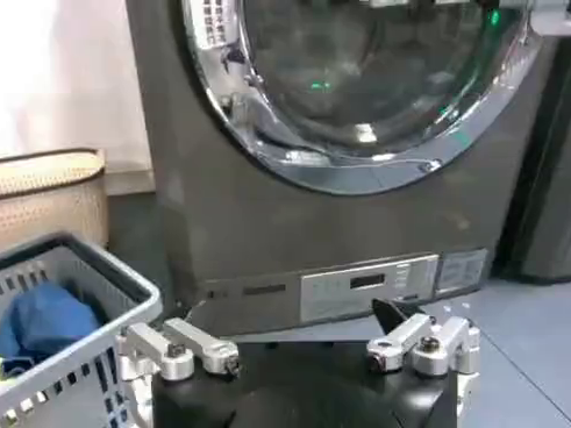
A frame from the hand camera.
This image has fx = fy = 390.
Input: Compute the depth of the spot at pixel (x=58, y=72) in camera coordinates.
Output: 1.327 m
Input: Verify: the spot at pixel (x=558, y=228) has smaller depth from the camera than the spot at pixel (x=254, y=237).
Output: no
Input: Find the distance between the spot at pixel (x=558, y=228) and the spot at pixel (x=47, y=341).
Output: 0.976 m
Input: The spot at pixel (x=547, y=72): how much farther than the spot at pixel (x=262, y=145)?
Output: 0.136 m
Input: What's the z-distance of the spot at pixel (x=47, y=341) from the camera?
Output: 0.499 m
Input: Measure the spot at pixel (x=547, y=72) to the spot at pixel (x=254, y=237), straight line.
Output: 0.583 m
